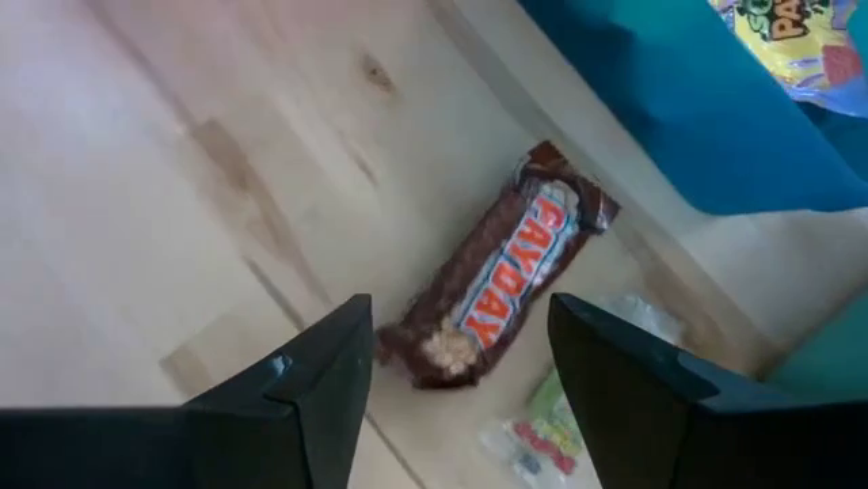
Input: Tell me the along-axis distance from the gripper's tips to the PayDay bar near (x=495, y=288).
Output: 3.8 cm
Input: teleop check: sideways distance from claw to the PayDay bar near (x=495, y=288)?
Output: Right 1.1 cm
